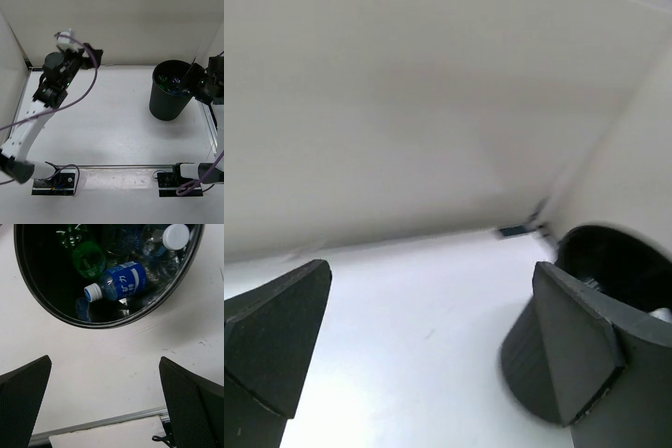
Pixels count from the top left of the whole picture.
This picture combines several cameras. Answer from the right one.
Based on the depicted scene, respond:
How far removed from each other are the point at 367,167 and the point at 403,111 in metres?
0.117

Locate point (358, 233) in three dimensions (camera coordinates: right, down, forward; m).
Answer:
(-0.183, 0.020, 0.743)

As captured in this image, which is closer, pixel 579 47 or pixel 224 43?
pixel 224 43

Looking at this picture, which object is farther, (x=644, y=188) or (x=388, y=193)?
(x=644, y=188)

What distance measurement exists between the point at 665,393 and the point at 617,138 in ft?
2.838

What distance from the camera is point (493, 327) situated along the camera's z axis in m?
0.695

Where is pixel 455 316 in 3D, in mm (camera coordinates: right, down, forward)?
(13, 174, 687)

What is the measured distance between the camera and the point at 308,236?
2.251 ft

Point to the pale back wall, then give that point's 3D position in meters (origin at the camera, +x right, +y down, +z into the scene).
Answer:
(384, 112), at (-0.097, -0.172, 0.566)

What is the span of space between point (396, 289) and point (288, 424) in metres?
0.282

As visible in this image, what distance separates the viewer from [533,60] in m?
0.619

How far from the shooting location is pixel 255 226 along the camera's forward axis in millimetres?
614

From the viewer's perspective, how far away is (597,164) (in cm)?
87.7

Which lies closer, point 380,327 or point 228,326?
point 228,326

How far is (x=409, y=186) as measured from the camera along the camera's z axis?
0.708 m

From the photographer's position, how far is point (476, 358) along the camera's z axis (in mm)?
640

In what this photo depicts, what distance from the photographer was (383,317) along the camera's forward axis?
2.101 ft

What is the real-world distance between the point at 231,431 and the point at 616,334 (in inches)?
3.56
